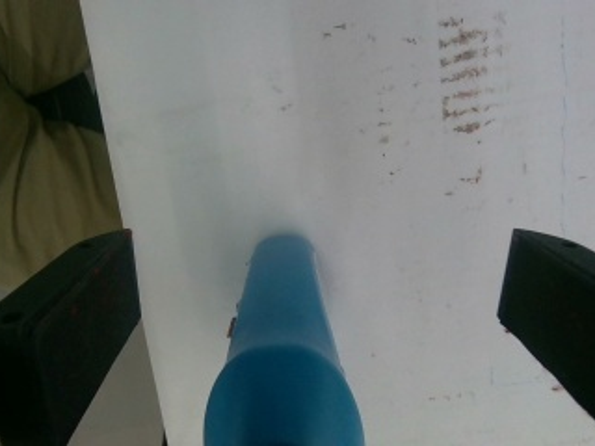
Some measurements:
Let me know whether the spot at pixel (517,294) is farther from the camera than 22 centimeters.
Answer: No.
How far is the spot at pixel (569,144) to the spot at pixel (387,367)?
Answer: 19.7 centimeters.
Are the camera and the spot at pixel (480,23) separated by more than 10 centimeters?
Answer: Yes.
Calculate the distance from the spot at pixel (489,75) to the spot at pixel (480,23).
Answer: 3.2 centimeters.
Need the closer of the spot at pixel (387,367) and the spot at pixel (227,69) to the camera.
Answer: The spot at pixel (227,69).
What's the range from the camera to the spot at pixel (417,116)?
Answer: 26.8 centimeters.
